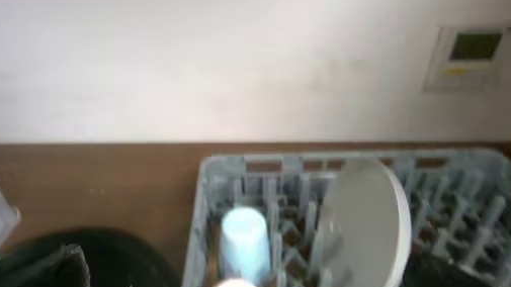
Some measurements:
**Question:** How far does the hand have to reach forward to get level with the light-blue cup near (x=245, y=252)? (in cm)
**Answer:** 24.1

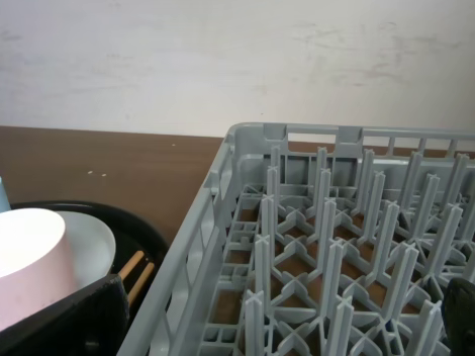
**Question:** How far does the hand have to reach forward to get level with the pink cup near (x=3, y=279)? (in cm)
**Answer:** 9.8

